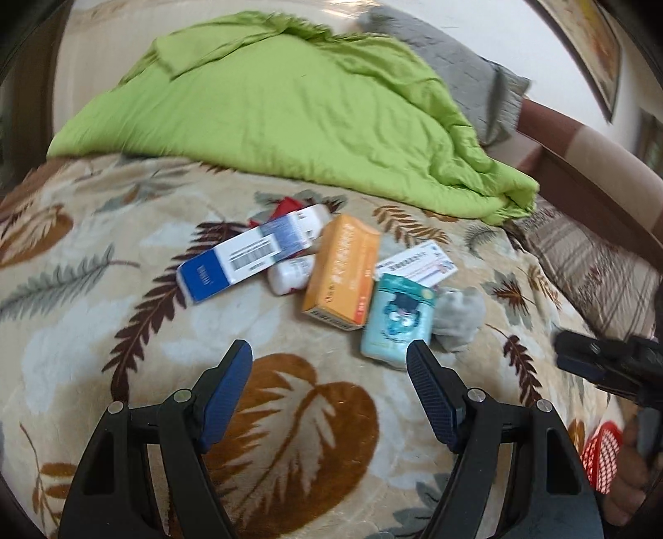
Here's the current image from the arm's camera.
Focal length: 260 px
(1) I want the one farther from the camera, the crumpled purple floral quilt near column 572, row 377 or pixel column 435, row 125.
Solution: I can't tell, because I don't see any crumpled purple floral quilt.
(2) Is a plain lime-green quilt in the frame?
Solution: Yes
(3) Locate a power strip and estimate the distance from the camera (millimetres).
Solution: I don't see any power strip in this image.
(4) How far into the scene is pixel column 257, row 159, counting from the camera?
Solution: Approximately 395 mm
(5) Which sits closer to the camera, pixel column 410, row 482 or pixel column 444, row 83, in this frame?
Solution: Pixel column 410, row 482
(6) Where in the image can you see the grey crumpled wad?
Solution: column 458, row 317
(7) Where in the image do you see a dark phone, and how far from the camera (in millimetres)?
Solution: There isn't a dark phone in this view.
